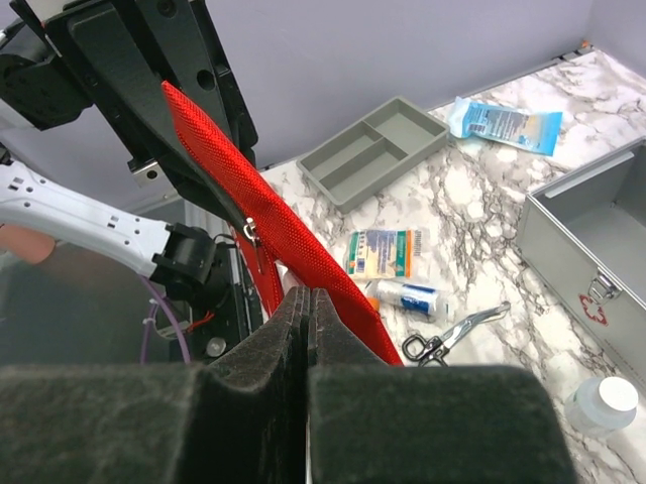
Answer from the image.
**Question:** i need the depth for the spot at column 87, row 186
a. 756mm b. 1560mm c. 177mm d. 366mm
**Answer:** a. 756mm

**Question:** Guess how far the spot at column 426, row 191 is from the lens.
a. 1313mm b. 637mm
**Answer:** b. 637mm

**Question:** Give the depth of the spot at column 121, row 285 relative to the camera.
a. 2682mm b. 1362mm c. 692mm d. 5282mm
**Answer:** c. 692mm

**Question:** Which one is farther, camera-wise: the spot at column 272, row 360 or the spot at column 157, row 354?
a. the spot at column 272, row 360 b. the spot at column 157, row 354
**Answer:** b. the spot at column 157, row 354

**Question:** Taking 110mm as the threshold, is the spot at column 233, row 80 beyond it from the camera?
a. Yes b. No
**Answer:** a. Yes

